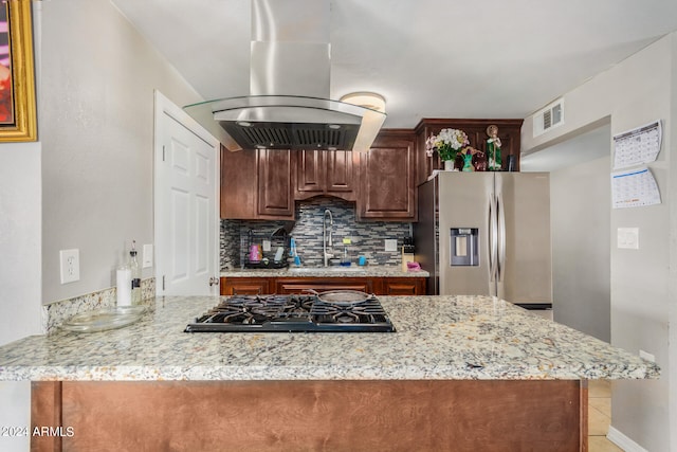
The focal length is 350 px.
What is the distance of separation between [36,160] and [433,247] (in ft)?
8.36

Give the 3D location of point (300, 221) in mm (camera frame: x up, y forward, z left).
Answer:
(45, 3691, 399)

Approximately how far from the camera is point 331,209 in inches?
146

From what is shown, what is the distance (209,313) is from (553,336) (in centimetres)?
126

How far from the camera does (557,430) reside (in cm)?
103

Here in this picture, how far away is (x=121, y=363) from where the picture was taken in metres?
0.90

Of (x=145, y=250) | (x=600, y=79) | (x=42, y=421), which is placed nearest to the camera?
(x=42, y=421)

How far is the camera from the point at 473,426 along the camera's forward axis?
102cm

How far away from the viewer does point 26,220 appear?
1182 millimetres

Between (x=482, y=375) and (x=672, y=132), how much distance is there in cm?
190

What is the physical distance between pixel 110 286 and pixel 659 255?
2.78 metres

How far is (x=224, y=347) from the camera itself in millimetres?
1031

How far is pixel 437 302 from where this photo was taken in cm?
173

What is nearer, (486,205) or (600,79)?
(600,79)

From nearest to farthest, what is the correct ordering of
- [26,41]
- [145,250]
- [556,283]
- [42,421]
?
[42,421] < [26,41] < [145,250] < [556,283]

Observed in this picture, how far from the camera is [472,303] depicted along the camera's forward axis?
171 cm

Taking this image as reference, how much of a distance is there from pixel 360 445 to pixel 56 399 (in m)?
0.88

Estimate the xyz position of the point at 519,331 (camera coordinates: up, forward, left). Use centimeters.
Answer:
(-37, 121, -63)

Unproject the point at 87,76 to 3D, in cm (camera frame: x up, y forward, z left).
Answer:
(60, 141, 102)

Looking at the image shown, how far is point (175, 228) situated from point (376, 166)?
1937 millimetres

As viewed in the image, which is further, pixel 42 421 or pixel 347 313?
pixel 347 313

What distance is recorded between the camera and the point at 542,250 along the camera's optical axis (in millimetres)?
2852

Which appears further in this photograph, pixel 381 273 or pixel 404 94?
pixel 381 273
